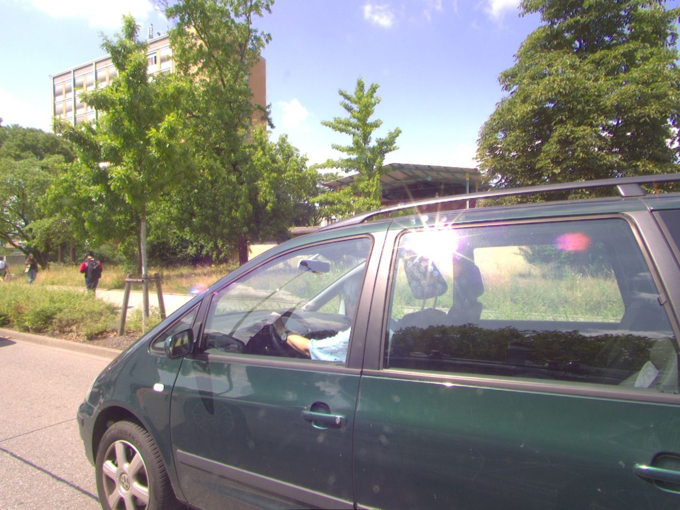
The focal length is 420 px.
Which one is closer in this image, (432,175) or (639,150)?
(639,150)

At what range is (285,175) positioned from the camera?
668 inches

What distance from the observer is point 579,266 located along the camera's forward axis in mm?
1377

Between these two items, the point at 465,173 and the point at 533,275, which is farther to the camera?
the point at 465,173

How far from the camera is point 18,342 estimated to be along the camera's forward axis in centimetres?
794

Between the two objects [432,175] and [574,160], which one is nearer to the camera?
[574,160]

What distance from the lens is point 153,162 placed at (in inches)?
291

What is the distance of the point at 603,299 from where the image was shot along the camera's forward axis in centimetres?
137

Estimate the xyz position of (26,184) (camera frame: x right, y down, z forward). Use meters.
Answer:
(-20.50, -4.42, 26.58)

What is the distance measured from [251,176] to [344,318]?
19025mm

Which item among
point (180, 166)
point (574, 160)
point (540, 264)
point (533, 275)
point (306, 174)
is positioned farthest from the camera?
point (306, 174)

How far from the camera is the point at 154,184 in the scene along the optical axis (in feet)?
25.3

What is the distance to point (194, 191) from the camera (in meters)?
21.1

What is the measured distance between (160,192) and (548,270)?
8026 millimetres

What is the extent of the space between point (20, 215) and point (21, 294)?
25.6m

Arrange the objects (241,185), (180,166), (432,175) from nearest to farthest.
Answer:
(180,166), (241,185), (432,175)

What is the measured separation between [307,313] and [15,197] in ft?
123

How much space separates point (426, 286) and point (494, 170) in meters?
14.5

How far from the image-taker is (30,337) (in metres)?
8.22

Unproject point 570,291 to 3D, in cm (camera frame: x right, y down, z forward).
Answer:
(74, 11, 137)

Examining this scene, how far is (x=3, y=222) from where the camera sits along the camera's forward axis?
26.2 m

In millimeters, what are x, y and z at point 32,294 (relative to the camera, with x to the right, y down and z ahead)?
(-7260, 900, 9558)

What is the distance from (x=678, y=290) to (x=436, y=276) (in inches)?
30.6
